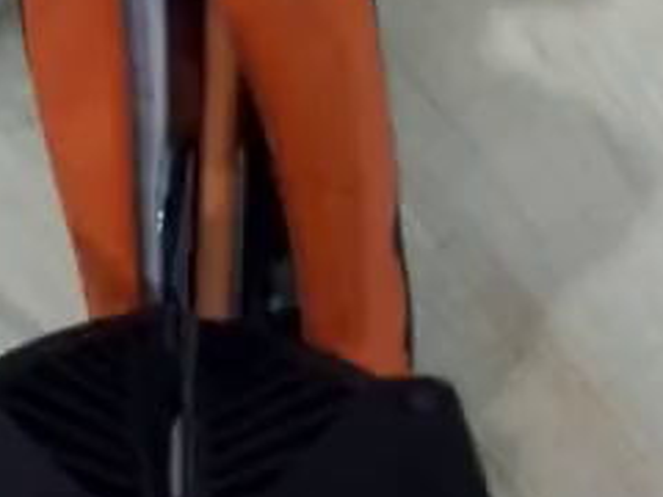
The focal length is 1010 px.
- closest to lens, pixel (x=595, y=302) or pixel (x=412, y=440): Pixel (x=412, y=440).
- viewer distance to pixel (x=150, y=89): 8.6 inches.
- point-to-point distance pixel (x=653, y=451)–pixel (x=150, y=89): 8.6 inches.
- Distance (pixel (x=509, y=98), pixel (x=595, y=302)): 2.8 inches.
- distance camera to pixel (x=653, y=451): 13.8 inches.
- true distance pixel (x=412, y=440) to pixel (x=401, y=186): 6.7 inches.
